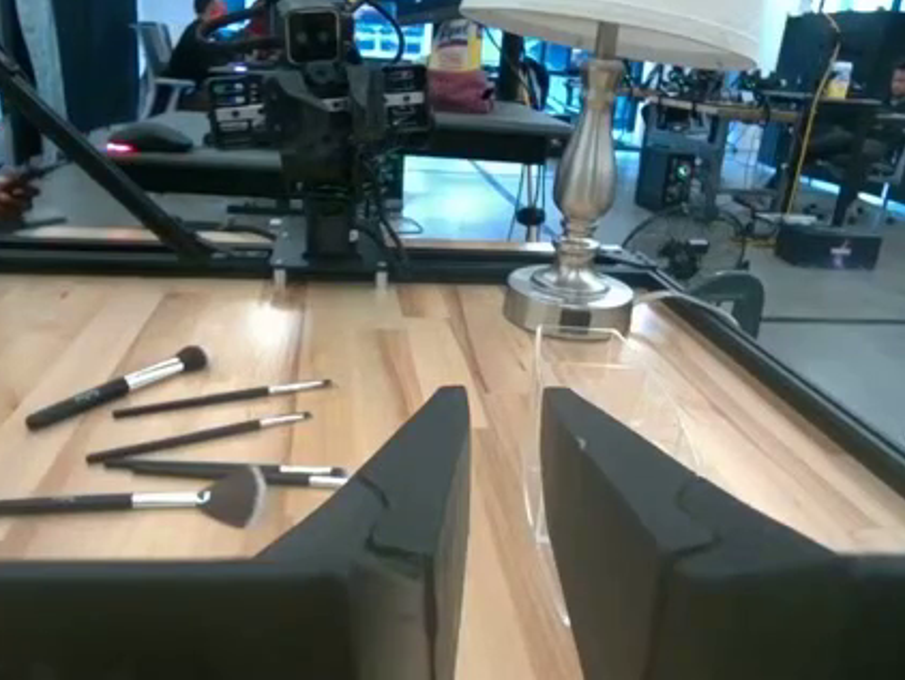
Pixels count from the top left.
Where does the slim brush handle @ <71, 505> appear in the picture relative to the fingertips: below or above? Below.
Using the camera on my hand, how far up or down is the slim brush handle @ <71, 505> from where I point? 0.18 metres down.
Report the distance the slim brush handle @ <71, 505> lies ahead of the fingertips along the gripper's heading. Around 0.21 metres.
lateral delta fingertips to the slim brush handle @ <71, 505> 0.21 metres left.
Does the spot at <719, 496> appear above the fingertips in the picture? No.
